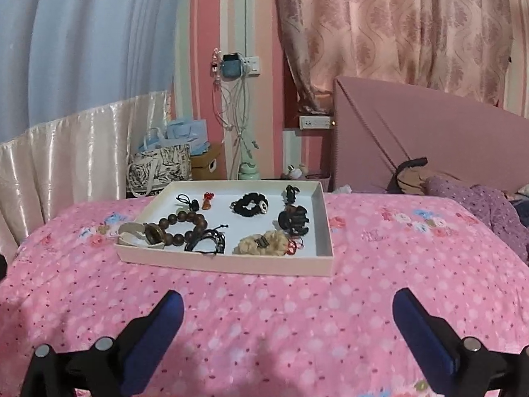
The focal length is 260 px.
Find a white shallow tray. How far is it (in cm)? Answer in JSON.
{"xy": [224, 264], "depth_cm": 32.8}
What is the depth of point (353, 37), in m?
0.947
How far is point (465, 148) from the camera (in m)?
1.114
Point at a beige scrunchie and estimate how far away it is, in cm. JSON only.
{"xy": [263, 244], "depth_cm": 36.3}
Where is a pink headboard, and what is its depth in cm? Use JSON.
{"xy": [444, 138], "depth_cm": 109.9}
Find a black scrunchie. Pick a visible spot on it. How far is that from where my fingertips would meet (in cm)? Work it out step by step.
Where the fingertips would meet: pixel (288, 285), depth ≈ 12.9 cm
Black scrunchie: pixel (250, 205), depth ≈ 50.0 cm
Forward = object depth - fingertip depth = 50.0 - 12.9 = 37.1 cm
Right of the fingertips ≈ -7.3 cm
Down from the fingertips ≈ -5.6 cm
Straight-line distance = sqrt(forward^2 + right^2 + down^2) = sqrt(37.1^2 + (-7.3)^2 + (-5.6)^2) = 38.2 cm
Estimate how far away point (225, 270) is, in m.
0.334
